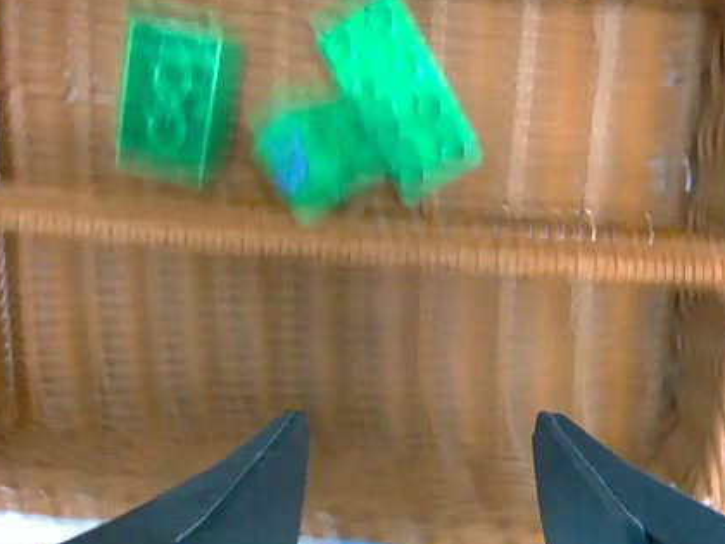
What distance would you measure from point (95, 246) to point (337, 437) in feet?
0.39

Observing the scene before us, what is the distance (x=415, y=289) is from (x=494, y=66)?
8.4cm

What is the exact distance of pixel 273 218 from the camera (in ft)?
0.70

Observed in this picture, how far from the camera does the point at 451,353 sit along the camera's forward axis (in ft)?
0.85

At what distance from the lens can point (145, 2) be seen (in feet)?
0.83

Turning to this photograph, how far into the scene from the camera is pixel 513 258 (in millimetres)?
196

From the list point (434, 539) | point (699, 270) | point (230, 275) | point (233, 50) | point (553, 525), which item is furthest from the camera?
point (230, 275)

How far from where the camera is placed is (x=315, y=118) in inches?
8.96

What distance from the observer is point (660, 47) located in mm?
232

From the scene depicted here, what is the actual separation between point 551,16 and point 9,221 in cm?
18.6

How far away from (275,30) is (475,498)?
180 millimetres

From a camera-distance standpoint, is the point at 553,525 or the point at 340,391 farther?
the point at 340,391

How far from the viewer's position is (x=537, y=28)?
0.775 feet

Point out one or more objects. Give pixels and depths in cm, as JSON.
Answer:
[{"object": "divider", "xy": [316, 235], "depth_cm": 20.3}]

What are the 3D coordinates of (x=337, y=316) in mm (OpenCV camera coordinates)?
(-9, 17, 262)

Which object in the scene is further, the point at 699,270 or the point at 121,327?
the point at 121,327

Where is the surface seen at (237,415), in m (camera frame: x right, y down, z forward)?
(-0.049, 0.057, 0.272)

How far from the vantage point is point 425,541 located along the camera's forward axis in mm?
215
